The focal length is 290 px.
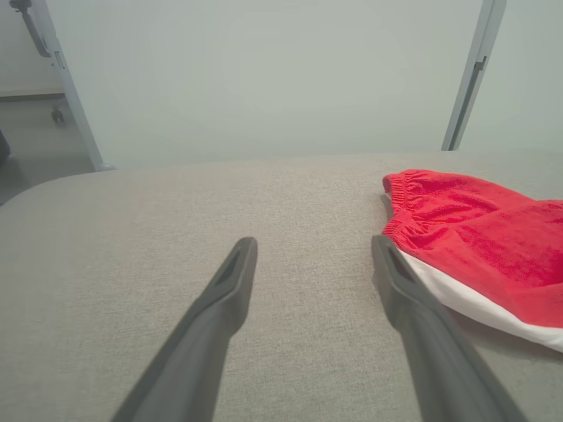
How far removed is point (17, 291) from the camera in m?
0.27

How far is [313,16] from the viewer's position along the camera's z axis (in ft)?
2.08

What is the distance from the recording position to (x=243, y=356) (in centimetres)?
20.5

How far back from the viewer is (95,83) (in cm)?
67.7

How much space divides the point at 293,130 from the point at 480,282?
2.110 feet

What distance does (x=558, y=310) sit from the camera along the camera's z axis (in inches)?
7.85

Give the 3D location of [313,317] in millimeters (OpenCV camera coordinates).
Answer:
(26, 86, 226)

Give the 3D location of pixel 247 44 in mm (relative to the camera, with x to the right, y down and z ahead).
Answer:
(-74, -365, 657)

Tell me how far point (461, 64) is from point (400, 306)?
2.870 feet

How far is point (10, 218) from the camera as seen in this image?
0.37 m

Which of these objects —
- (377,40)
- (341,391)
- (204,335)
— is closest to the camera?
(204,335)

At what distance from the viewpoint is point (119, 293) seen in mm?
258

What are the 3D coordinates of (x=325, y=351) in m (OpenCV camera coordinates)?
(0.032, 0.103, 0.203)

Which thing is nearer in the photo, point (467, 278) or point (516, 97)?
point (467, 278)

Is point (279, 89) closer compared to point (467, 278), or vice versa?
point (467, 278)

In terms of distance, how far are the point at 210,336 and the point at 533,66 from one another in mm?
1064

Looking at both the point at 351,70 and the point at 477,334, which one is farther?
the point at 351,70

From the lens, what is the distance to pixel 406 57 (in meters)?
0.69

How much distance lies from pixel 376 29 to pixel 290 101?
26.0 centimetres

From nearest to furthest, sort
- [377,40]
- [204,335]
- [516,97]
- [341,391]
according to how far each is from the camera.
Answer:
[204,335], [341,391], [377,40], [516,97]

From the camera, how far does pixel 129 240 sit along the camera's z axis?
31.6 cm

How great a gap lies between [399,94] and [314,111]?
230mm

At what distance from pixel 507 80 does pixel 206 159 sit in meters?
0.86
